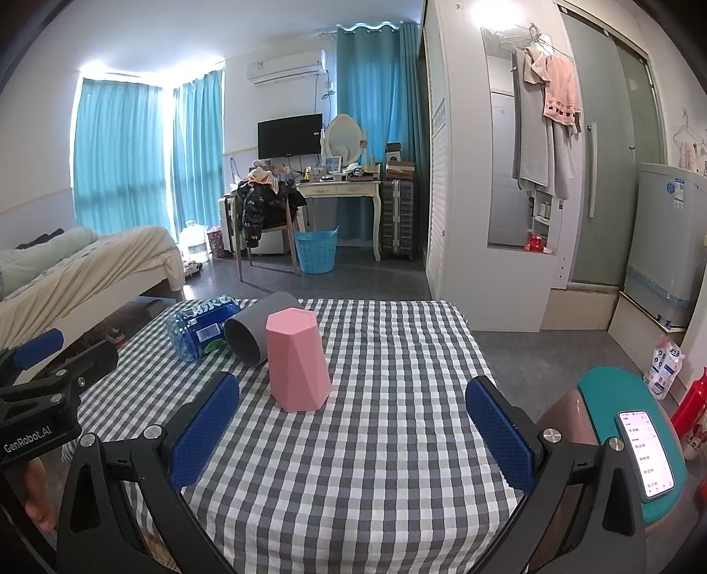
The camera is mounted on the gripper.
Q: What distance is the cloth at (x=376, y=463) from the camera at? Measure in m. Answer in a sentence.
A: The photo places the cloth at (x=376, y=463) at a depth of 0.207 m.
Q: is the bottle at (x=198, y=329) further away than 0.2 m from cam
(yes/no)
A: yes
Q: From where the camera stands, is the spot at pixel (x=534, y=300) or the spot at pixel (x=320, y=528) closer? Answer in a sentence.
A: Measured from the camera, the closer of the spot at pixel (x=534, y=300) and the spot at pixel (x=320, y=528) is the spot at pixel (x=320, y=528).
Q: Which one is deeper in the image, the spot at pixel (x=422, y=119) or the spot at pixel (x=409, y=428)? Answer in a sentence.
A: Checking the spot at pixel (x=409, y=428) against the spot at pixel (x=422, y=119), the farther from the camera turns out to be the spot at pixel (x=422, y=119).
Q: the spot at pixel (x=455, y=121) vs the spot at pixel (x=410, y=130), which is further away
Answer in a sentence.
A: Of the spot at pixel (x=455, y=121) and the spot at pixel (x=410, y=130), the camera is farther from the spot at pixel (x=410, y=130).
Q: What distance separates the spot at pixel (x=587, y=300) from the camera? Measure in m. Answer in a sentence.
A: In this image, the depth of the spot at pixel (x=587, y=300) is roughly 1.132 m.
Q: How distant is the bottle at (x=198, y=329) from the spot at pixel (x=534, y=300)? Measure in m. Answer in a sentence.
A: The spot at pixel (x=534, y=300) and the bottle at (x=198, y=329) sit about 1.427 m from each other.
